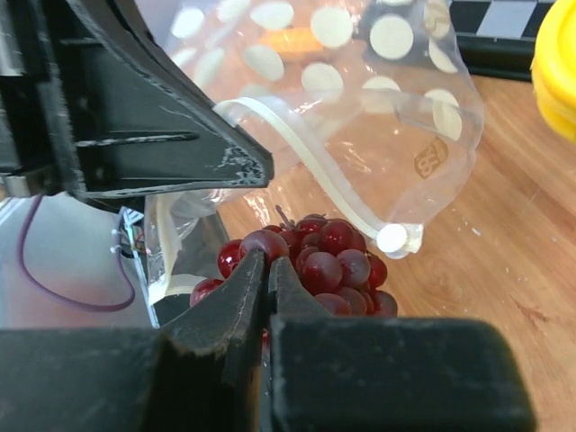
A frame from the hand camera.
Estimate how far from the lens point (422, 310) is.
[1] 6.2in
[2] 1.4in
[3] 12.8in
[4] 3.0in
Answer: [3]
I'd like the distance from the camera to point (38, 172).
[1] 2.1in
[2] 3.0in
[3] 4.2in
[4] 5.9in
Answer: [4]
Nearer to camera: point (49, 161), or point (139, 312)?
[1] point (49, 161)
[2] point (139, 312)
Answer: [1]
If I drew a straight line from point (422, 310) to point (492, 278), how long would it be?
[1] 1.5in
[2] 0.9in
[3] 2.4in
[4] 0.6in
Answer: [3]
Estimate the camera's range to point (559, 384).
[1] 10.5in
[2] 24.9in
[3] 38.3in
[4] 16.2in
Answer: [1]
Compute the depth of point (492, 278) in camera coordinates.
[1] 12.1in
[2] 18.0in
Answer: [1]
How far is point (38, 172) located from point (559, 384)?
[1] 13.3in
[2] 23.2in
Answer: [1]
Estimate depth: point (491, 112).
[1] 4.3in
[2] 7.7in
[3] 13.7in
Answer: [3]
